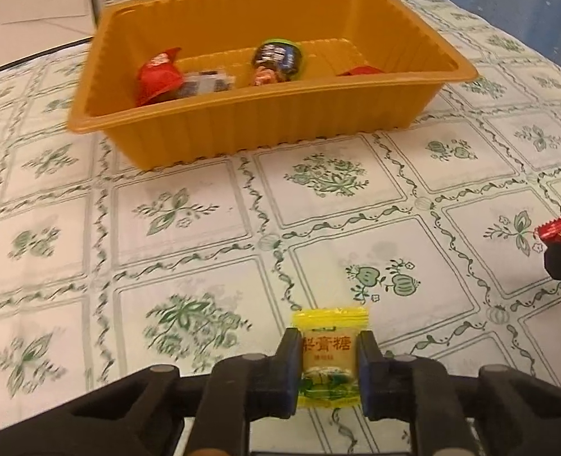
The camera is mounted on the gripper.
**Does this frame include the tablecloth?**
Yes

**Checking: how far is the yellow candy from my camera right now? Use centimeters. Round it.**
14

